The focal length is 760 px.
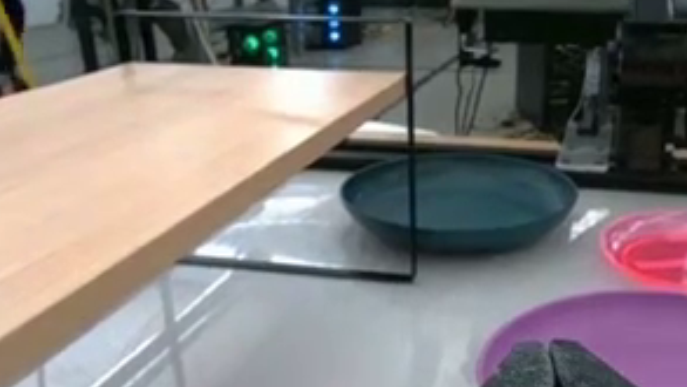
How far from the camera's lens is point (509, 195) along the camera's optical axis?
0.66 meters

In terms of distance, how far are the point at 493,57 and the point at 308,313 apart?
2.509 ft

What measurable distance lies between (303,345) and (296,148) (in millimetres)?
161

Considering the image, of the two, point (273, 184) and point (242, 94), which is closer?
point (273, 184)

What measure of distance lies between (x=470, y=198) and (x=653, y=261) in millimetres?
183

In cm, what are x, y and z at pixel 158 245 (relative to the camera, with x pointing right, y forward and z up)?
(-5.8, 25.8, -1.7)

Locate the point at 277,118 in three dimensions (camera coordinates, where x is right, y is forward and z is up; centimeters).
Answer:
(-3.1, 40.2, 3.7)

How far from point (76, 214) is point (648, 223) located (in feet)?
1.48

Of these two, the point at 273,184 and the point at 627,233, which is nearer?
the point at 273,184

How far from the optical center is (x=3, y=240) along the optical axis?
26.1 cm

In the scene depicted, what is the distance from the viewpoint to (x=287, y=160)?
0.34m

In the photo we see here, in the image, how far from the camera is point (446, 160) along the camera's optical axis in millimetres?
720

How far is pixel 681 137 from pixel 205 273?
0.48 m

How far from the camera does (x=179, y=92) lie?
18.67 inches

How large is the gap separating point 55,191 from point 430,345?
23.4 centimetres

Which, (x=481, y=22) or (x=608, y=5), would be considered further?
(x=481, y=22)

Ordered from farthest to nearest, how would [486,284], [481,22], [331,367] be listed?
[481,22], [486,284], [331,367]

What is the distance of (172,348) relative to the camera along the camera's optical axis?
0.48 metres

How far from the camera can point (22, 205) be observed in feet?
0.96

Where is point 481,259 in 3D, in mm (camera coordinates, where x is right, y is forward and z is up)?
(106, 569, -50)

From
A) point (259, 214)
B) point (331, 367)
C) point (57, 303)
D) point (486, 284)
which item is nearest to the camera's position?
point (57, 303)

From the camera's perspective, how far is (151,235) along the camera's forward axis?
26.0 cm

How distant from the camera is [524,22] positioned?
105.9 centimetres
